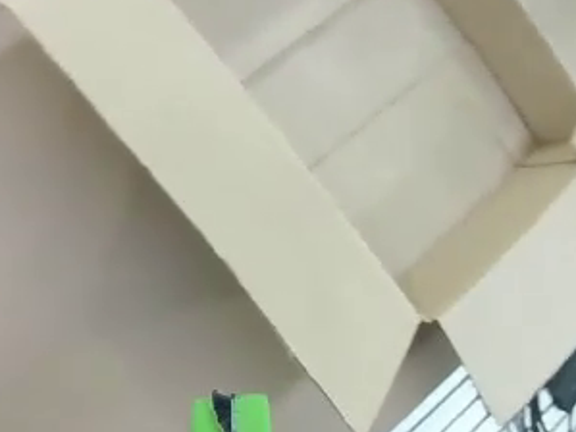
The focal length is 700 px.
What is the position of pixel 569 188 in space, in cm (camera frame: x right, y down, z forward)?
(23.5, -2.4, 54.9)

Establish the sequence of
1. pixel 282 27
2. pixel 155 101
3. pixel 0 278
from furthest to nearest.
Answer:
pixel 282 27
pixel 0 278
pixel 155 101

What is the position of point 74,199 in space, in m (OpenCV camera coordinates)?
(-0.168, -0.014, 0.531)

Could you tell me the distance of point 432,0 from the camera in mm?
645

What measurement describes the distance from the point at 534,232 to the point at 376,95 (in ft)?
0.612

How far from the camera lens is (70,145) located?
533mm

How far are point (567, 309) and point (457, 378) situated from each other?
26.6 cm

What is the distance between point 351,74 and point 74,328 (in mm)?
323

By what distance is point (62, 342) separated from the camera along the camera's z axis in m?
0.522

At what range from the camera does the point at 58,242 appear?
0.526 m

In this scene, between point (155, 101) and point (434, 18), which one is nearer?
point (155, 101)

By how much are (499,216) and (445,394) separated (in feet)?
0.931

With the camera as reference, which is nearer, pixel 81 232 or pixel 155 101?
pixel 155 101

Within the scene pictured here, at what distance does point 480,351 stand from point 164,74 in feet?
1.018

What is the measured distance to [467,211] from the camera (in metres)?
0.641

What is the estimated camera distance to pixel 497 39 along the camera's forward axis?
2.024 ft

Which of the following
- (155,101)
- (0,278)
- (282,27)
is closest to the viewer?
(155,101)

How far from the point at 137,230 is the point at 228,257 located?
18.8 cm

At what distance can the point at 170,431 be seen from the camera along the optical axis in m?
0.545

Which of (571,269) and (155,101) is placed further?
(571,269)

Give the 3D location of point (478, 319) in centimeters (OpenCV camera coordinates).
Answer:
(14.7, 7.7, 51.6)

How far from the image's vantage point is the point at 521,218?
55.8 centimetres

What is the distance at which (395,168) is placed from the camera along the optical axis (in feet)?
2.031
